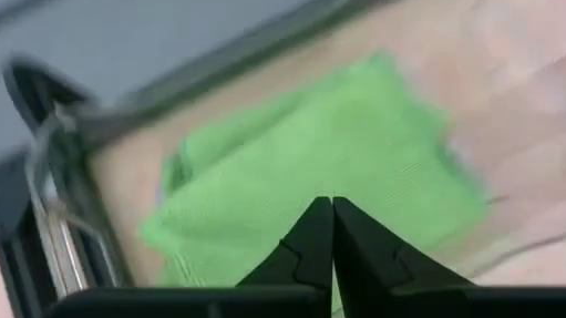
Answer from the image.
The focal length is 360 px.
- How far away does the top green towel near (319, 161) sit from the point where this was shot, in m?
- Roughly 0.229 meters from the viewpoint.
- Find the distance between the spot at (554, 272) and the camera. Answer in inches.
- Maybe 9.1 inches.
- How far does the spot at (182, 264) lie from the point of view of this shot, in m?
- Close to 0.229 meters.
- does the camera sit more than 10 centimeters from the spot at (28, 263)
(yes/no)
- Yes
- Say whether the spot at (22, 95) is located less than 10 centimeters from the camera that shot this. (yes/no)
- No
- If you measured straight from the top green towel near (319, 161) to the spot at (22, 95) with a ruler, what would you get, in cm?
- Around 22.2 centimeters.
